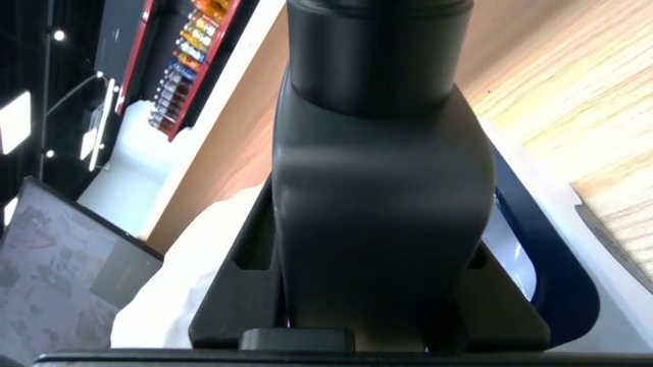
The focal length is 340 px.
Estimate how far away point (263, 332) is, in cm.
6.3
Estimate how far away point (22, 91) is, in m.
3.780
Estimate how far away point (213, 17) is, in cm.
182.9
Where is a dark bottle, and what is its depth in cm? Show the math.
Pixel: (384, 166)
Endpoints: (272, 175), (493, 175)
Apparent size = 493 - 272 = 221 px
Physical size ≈ 3.7 cm
Distance = focal length · physical size / apparent size = 340 · 3.7 / 221 = 5.7 cm
